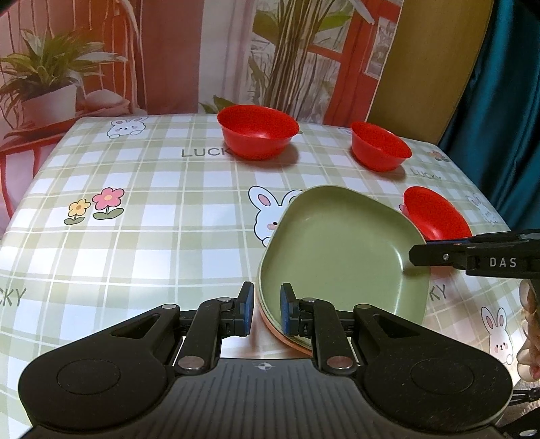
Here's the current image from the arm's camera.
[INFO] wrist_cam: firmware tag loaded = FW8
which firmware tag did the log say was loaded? The log says FW8 was loaded.
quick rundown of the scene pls A table with a checked cloth printed with bunnies and flowers has some red bowls and a green plate tilted up on its edge. Black gripper parts reach in at the bottom and right. Behind the table are a potted plant, a decorated panel and a teal curtain.
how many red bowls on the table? There are three red bowls.
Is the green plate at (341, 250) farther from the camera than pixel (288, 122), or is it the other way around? pixel (288, 122)
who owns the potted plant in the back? Can't tell who owns it from a photo.
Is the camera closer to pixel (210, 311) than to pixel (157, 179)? yep
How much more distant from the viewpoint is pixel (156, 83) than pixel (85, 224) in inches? 7.1in
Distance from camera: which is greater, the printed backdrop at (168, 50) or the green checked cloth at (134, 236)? the printed backdrop
